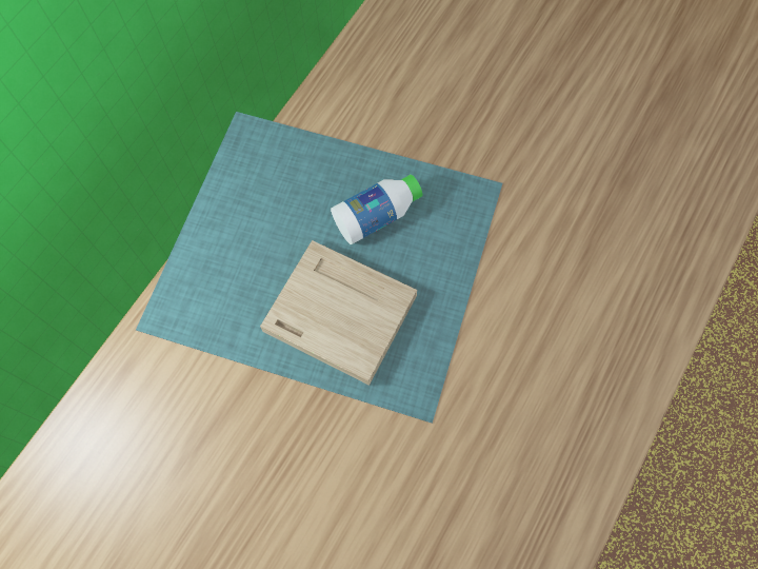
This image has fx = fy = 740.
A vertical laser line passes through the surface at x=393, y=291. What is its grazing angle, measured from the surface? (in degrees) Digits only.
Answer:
90
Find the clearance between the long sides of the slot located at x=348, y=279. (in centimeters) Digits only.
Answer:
1.8
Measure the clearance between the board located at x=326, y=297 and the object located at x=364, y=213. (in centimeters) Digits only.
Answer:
1.7
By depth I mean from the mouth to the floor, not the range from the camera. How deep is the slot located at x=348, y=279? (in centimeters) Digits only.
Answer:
0.5
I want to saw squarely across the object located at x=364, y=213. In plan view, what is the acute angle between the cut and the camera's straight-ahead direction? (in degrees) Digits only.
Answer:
31
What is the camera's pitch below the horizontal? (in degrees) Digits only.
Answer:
68
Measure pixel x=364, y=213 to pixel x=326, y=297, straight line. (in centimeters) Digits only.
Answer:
10.7
